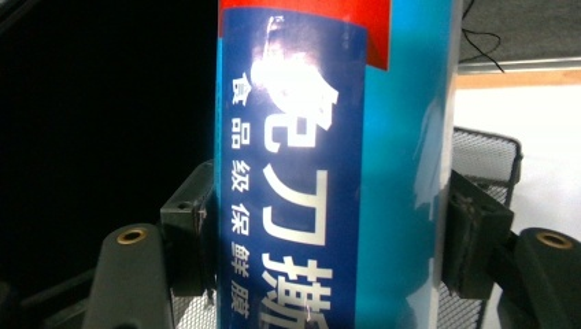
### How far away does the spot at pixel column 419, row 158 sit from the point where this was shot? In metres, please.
0.063

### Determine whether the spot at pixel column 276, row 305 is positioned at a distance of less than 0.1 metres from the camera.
Yep.

